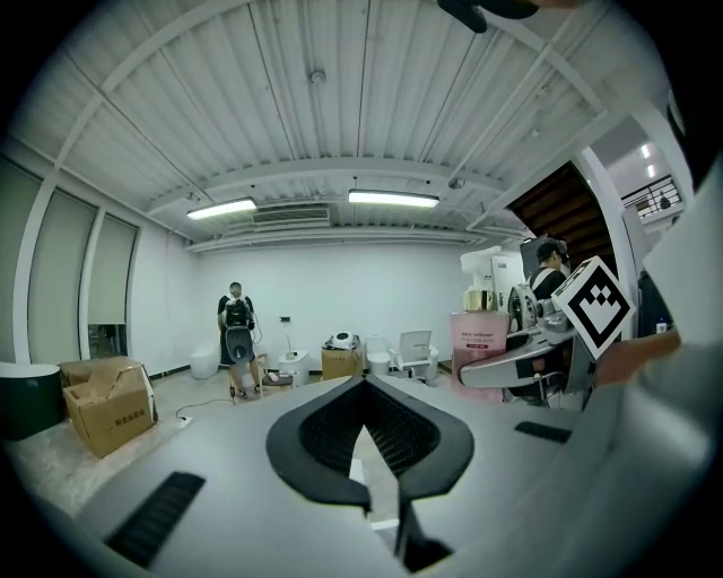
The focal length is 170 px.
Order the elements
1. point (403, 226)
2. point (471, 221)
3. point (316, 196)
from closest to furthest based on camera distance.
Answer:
point (316, 196) → point (471, 221) → point (403, 226)

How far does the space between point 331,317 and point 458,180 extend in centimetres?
283.8

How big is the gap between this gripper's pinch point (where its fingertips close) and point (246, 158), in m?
2.470

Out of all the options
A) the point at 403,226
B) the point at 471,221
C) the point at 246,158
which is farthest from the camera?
the point at 403,226

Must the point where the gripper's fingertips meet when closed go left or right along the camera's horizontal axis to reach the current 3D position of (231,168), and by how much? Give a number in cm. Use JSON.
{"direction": "left", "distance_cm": 160.9}

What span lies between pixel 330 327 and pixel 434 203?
261.9 cm

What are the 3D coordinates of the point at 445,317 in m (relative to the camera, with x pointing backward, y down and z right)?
(-3.195, 0.587, 1.712)

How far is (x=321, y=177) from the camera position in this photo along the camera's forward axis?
2.007 meters

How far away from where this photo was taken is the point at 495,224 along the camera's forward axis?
2829 mm

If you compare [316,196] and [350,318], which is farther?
[350,318]

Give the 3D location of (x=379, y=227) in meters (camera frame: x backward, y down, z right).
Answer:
(-2.898, -1.082, 0.328)

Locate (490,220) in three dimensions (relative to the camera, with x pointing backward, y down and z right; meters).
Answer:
(-2.731, -1.333, 2.548)

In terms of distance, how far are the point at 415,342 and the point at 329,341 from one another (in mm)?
1319

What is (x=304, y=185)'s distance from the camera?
2.114 meters

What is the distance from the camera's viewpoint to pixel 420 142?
1.486 metres

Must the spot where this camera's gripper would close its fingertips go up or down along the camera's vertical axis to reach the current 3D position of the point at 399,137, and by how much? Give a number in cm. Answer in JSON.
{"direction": "up", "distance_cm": 166.2}

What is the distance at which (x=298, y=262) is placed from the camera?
3148 millimetres

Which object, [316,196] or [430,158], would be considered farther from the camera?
[316,196]

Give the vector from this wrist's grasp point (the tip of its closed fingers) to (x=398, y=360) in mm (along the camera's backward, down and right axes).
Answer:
(-2096, 936, 510)

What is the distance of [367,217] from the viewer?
10.026 feet

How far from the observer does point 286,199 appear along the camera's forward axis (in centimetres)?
230.4

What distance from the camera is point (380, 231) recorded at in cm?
286.4

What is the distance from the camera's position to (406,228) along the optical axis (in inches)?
115.46

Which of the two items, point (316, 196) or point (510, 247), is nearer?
point (316, 196)

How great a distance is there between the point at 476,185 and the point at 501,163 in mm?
502

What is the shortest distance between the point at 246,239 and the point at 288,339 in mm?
1991

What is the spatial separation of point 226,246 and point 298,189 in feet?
7.058
